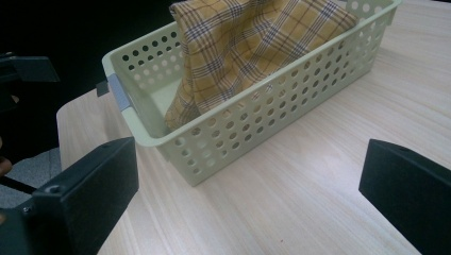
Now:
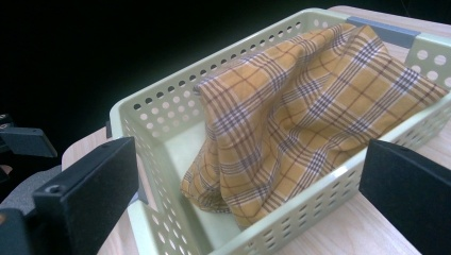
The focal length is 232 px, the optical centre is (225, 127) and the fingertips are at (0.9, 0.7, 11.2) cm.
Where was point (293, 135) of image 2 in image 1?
[252, 62]
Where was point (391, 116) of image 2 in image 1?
[320, 38]
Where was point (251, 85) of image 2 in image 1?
[213, 9]
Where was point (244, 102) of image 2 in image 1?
[208, 20]
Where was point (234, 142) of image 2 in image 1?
[201, 48]
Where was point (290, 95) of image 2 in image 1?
[249, 31]
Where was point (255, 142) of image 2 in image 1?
[218, 53]
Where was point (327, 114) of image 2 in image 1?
[275, 41]
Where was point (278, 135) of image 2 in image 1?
[239, 61]
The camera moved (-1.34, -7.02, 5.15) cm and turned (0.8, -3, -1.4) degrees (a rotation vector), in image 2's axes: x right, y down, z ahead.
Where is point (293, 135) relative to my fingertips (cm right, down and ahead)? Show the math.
Same point in image 1: (252, 62)
Lens distortion: small
Without the rotation = (252, 62) rotated by (-0.8, 3, 1.4) degrees = (266, 66)
Disparity in y = 66 - 135 = -69 px
Pixels from centre = 66 - 127 = -61 px
Depth = (focal length * move down - pixels from centre * move ahead) / disparity = (232 * (-7.02) - (-61) * 5.15) / (-69) = (-1628.64 - (-314.15)) / (-69) = -1314.49 / (-69) = 19.1 cm
Right of the camera = (x - centre x) * depth / focal length = (293 - 225) * 19.1 / 232 = 5.6 cm
Down from the camera = (y - centre y) * depth / focal length = (135 - 127) * 19.1 / 232 = 0.7 cm
From the fingertips = (right, down, depth) - fingertips = (5.6, 0.7, 19.1) - (0.9, 0.7, 11.2) = (4.7, 0.0, 7.9) cm
Between the fingers? no
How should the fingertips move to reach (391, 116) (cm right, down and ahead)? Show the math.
Same point in image 1: (320, 38)
Lens distortion: small
Without the rotation = (320, 38) rotated by (-0.8, 3, 1.4) degrees = (336, 42)
Disparity in y = 42 - 116 = -74 px
Pixels from centre = 42 - 127 = -85 px
Depth = (focal length * move down - pixels from centre * move ahead) / disparity = (232 * (-7.02) - (-85) * 5.15) / (-74) = (-1628.64 - (-437.75)) / (-74) = -1190.89 / (-74) = 16.1 cm
Right of the camera ~ 11.7 cm
Down from the camera ~ -0.8 cm
From the fingertips = (right, down, depth) - fingertips = (11.7, -0.8, 16.1) - (0.9, 0.7, 11.2) = (10.8, -1.5, 4.9) cm
Between the fingers? no
